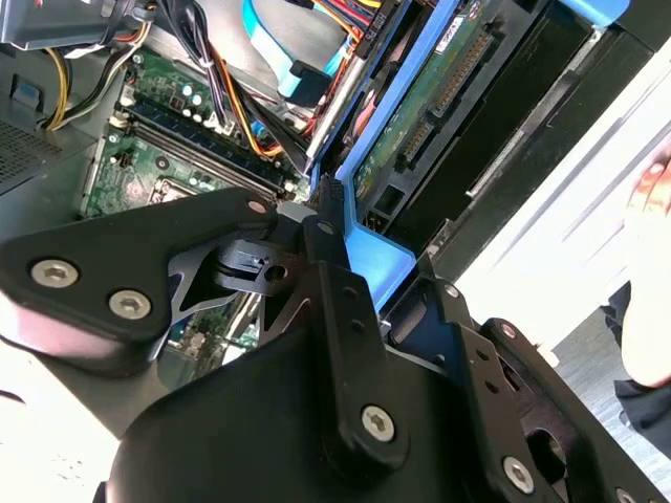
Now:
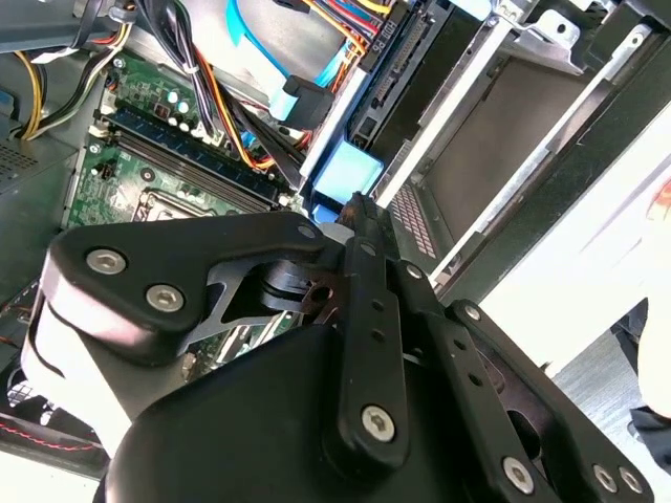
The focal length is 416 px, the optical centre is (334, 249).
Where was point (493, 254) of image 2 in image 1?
[477, 224]
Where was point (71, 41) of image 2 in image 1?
[99, 38]
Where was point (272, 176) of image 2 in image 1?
[278, 164]
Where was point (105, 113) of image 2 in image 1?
[125, 105]
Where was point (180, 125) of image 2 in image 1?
[194, 116]
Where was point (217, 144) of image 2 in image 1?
[228, 133]
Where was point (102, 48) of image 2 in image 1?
[122, 45]
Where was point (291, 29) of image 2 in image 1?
[298, 29]
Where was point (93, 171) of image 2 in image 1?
[112, 159]
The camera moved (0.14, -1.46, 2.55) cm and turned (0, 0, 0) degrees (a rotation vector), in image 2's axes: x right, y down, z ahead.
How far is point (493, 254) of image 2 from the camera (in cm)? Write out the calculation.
Same point in image 1: (477, 224)
Lens distortion: small
Without the rotation = (477, 224) rotated by (0, 0, 0) degrees = (477, 224)
Shift in y = 224 − 254 = -30 px
Pixels from centre = 224 − 249 = -25 px
Depth = (focal length × move down − pixels from centre × move ahead) / shift = (416 × (-1.46) − (-25) × 2.55) / (-30) = (-607.36 − (-63.75)) / (-30) = -543.61 / (-30) = 18.1 cm
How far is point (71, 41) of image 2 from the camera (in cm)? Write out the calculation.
Same point in image 1: (99, 38)
Lens distortion: small
Without the rotation = (99, 38) rotated by (0, 0, 0) degrees = (99, 38)
Shift in x = 99 − 71 = 28 px
Pixels from centre = 99 − 334 = -235 px
Depth = (focal length × move right − pixels from centre × move ahead) / shift = (416 × 0.14 − (-235) × 2.55) / 28 = (58.24 − (-599.25)) / 28 = 657.49 / 28 = 23.5 cm
